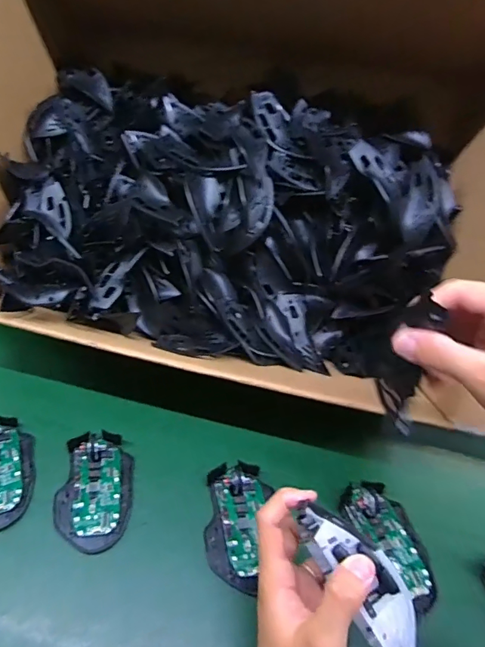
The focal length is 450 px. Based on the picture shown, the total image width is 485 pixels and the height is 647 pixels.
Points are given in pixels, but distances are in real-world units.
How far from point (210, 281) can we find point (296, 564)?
28.0 centimetres

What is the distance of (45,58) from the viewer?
1.618 ft

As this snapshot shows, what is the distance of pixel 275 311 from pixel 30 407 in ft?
1.004

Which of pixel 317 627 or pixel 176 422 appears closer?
pixel 317 627

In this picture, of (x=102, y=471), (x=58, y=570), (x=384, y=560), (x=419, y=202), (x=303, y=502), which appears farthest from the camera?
(x=419, y=202)

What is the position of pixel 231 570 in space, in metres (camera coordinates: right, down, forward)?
(-0.013, 0.224, 0.411)

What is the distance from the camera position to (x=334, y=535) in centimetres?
30.3

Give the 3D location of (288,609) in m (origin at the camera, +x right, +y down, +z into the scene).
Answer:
(0.028, 0.189, 0.304)

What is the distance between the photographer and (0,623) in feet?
1.181

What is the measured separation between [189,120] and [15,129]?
192 millimetres

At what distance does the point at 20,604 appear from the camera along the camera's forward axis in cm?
37.0

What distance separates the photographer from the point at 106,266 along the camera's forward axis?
455mm

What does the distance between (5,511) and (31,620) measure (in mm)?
97

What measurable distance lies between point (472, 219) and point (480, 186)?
0.121 ft

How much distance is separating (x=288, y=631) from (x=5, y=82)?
54.5 cm

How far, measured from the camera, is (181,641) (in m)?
0.373

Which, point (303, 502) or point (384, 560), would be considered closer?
point (384, 560)

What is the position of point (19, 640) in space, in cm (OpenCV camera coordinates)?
(-18.8, 26.4, 35.8)

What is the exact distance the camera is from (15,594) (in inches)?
14.64

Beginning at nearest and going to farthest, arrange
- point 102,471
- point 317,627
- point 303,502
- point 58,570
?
point 317,627 → point 303,502 → point 58,570 → point 102,471

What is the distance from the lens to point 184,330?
1.556 ft

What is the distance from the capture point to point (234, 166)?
46.7 centimetres

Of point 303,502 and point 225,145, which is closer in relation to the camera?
point 303,502
